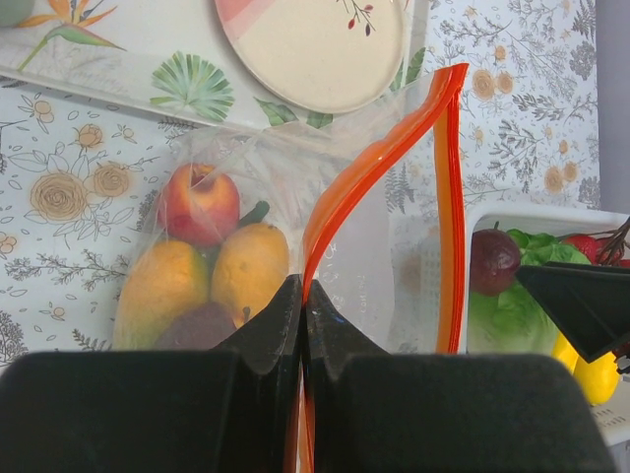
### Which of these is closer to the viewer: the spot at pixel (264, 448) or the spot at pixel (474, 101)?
spot at pixel (264, 448)

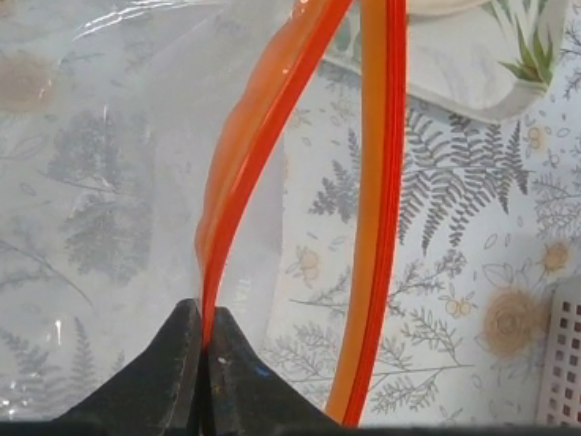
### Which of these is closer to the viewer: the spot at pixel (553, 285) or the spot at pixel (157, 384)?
spot at pixel (157, 384)

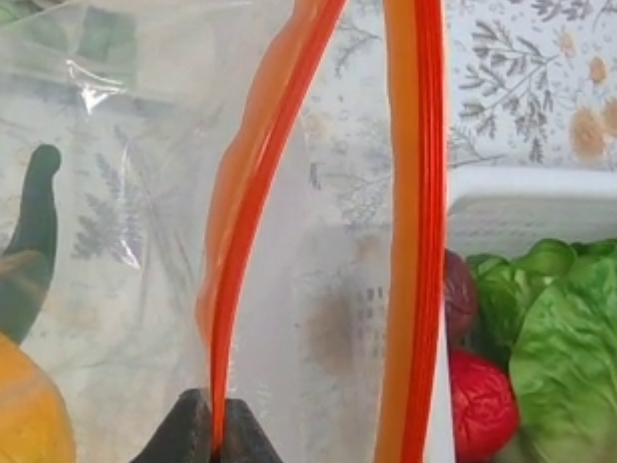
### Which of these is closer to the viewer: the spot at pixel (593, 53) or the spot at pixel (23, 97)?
spot at pixel (23, 97)

